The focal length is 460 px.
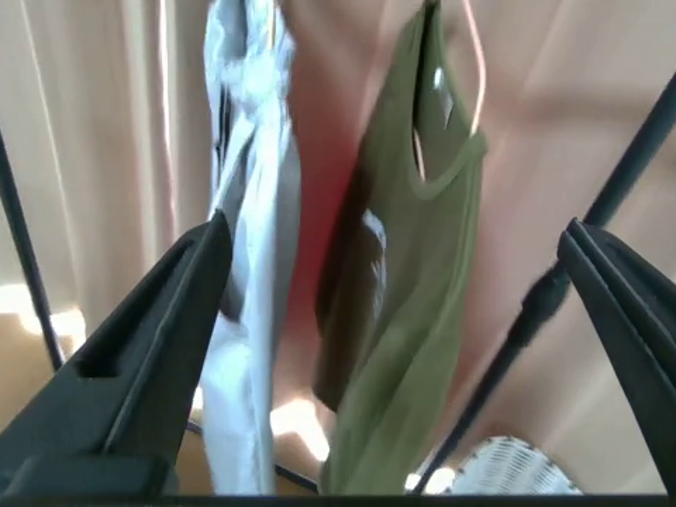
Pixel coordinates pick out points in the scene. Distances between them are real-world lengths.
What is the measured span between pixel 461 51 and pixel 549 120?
15.0 centimetres

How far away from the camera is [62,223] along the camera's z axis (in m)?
0.979

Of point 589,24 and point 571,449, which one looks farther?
point 571,449

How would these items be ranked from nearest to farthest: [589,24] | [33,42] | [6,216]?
[589,24], [33,42], [6,216]

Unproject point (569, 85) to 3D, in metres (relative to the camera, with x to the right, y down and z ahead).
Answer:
(0.290, -0.211, 0.554)

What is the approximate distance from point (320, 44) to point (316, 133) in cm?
11.8

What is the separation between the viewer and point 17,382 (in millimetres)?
1082

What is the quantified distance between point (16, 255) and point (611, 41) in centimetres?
126.7

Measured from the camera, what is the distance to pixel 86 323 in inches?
47.39

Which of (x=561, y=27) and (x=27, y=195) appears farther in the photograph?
(x=27, y=195)

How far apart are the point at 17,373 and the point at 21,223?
1.263ft

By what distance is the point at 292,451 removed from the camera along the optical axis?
1067mm

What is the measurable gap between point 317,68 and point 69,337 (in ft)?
3.195

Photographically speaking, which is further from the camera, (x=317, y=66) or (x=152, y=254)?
(x=152, y=254)

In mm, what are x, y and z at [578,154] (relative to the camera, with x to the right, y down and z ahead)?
(328, -135, 604)

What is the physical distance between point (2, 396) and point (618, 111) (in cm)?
130.8

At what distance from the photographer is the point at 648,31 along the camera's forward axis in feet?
1.599

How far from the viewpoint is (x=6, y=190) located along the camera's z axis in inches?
35.37

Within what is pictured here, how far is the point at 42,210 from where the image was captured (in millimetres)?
947

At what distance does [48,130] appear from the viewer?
82.9 centimetres

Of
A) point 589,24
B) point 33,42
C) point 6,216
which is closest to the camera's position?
point 589,24

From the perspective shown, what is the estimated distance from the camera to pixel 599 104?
55.4 cm

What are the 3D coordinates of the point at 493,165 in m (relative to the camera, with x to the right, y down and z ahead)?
(0.229, -0.129, 0.660)
